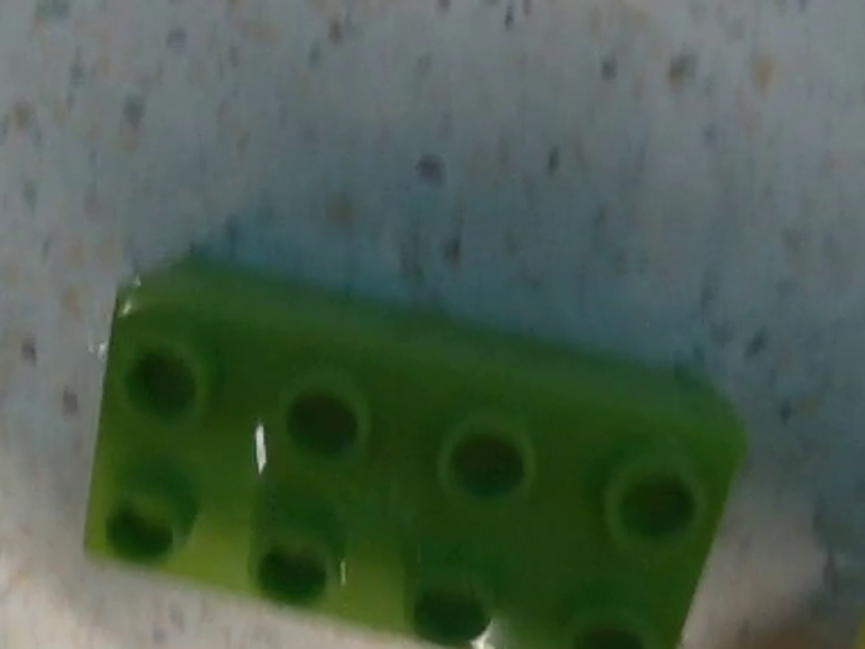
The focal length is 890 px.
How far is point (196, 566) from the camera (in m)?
0.09
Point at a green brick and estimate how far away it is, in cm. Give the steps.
Location: (432, 479)
Edge pixels: (103, 402), (710, 547)
Size in the image = √((710 − 103)² + (547 − 402)²) = 624 px
Physical size ≈ 6.2 cm
Distance from the camera = focal length × physical size ÷ size in the image = 890 × 6.2 ÷ 624 = 8.8 cm
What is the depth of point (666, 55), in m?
0.10
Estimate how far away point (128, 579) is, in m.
0.12
